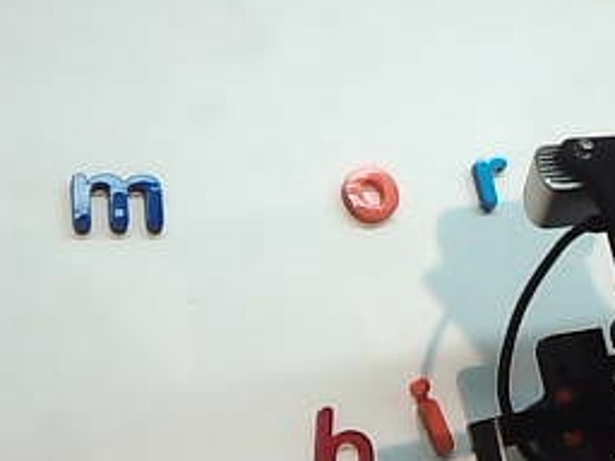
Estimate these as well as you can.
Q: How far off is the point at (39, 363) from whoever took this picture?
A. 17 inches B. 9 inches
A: A
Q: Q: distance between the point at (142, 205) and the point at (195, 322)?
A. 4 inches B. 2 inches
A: B
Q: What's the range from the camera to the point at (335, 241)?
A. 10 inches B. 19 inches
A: B
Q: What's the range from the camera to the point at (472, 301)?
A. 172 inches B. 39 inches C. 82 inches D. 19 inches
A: D
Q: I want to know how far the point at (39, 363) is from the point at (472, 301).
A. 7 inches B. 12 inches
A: A
